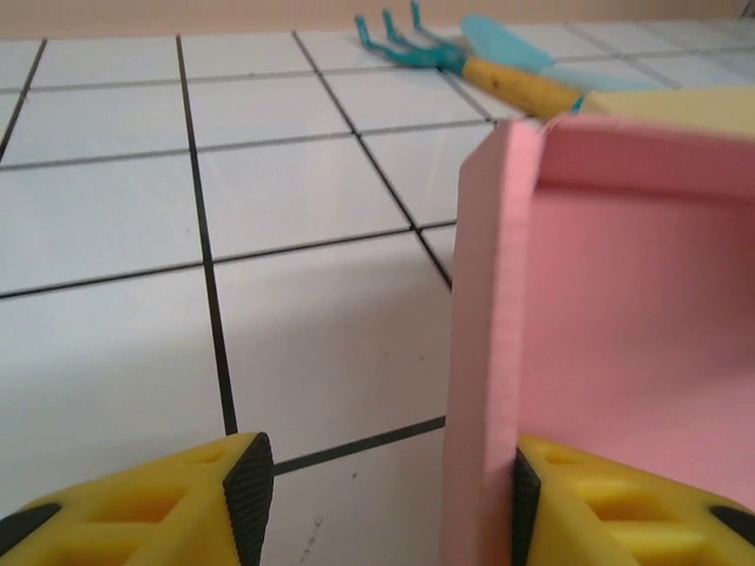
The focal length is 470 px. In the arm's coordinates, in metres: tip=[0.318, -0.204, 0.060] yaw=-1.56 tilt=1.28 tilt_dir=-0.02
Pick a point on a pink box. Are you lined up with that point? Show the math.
Pink box: at (604, 339)
Where the gripper would land if lowered straight down: (364, 545)
Error right in the image ≈ 0.061 m
Error up in the image ≈ 0.038 m
Image right, in the arm's axes = (cos(yaw), sin(yaw)) = (cos(-1.56), sin(-1.56)) = (0.011, -1.000)
Image up, in the arm's axes = (-sin(yaw), cos(yaw)) = (1.000, 0.011)
Move = error right · image right + error up · image up = 0.061 · (0.011, -1.000) + 0.038 · (1.000, 0.011) = (0.039, -0.061) m
Target = tip + move = (0.318, -0.204) + (0.039, -0.061) = (0.357, -0.265) m
Distance to move = √(0.039² + (-0.061)²) = 0.072 m
Lined up (within 0.02 m)? 0.072 ≥ 0.02, so no
